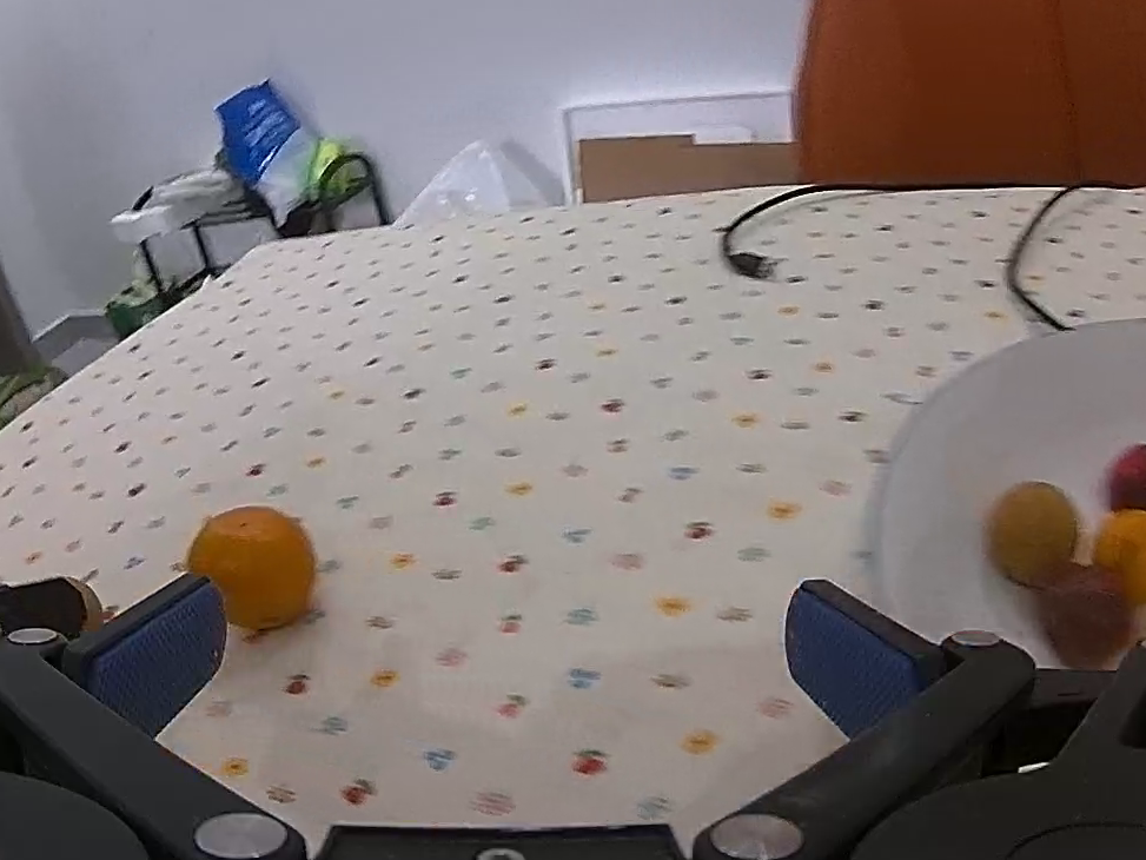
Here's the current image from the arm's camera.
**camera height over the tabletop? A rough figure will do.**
0.17 meters

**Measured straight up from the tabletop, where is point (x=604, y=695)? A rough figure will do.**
0.00 meters

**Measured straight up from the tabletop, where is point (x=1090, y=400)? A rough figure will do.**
0.03 meters

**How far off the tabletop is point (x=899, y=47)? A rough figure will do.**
0.06 meters

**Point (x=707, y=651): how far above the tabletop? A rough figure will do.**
0.00 meters

